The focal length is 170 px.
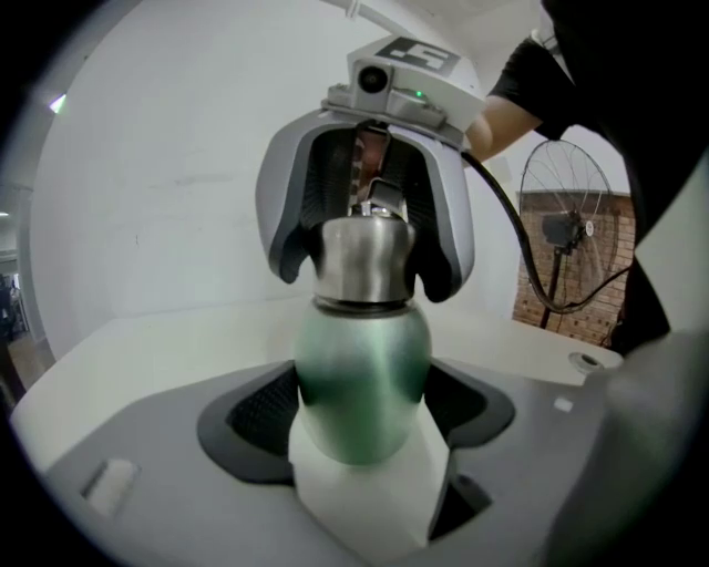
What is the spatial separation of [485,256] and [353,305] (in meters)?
1.116

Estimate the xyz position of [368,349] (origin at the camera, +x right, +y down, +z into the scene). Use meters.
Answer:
(0.006, 0.032, 0.076)

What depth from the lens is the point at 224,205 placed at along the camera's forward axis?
0.291 m

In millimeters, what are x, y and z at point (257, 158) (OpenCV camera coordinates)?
(-226, -285, 299)

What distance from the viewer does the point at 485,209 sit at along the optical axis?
0.827 metres

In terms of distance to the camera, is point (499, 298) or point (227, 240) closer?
point (227, 240)

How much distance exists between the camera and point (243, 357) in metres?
0.201

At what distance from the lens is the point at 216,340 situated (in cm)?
22.0

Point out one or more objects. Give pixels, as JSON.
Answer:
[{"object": "fan", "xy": [566, 227]}]

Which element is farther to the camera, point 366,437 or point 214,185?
point 214,185

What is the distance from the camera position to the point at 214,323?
0.259 m

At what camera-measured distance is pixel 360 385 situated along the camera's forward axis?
0.255 feet

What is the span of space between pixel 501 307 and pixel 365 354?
140.7cm

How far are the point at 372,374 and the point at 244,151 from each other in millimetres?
479

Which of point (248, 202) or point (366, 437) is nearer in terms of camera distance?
point (366, 437)

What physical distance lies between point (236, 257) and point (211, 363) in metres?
0.239

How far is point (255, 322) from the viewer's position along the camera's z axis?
287mm

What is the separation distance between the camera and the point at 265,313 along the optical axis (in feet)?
1.057
